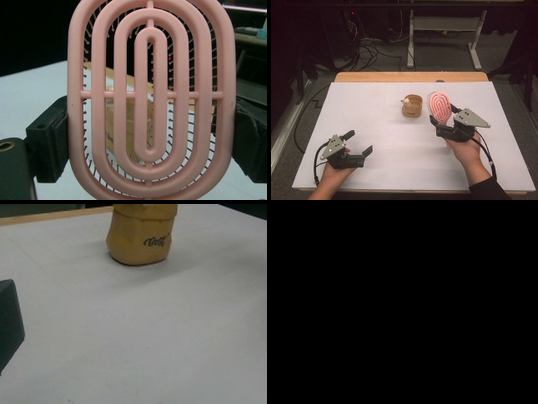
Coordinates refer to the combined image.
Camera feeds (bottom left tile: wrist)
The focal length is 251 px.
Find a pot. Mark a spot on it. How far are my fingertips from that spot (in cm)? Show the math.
Where the fingertips would meet: pixel (145, 293), depth ≈ 10.8 cm
Pot: pixel (140, 226), depth ≈ 28.5 cm
Ahead = object depth - fingertip depth = 28.5 - 10.8 = 17.7 cm
Right of the fingertips ≈ 0.3 cm
Down from the fingertips ≈ -8.5 cm
Straight-line distance = √(ahead² + right² + down²) = √(17.7² + 0.3² + (-8.5)²) = 19.6 cm
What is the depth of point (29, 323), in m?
0.210
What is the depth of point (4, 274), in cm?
26.9
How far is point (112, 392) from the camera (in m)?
0.165
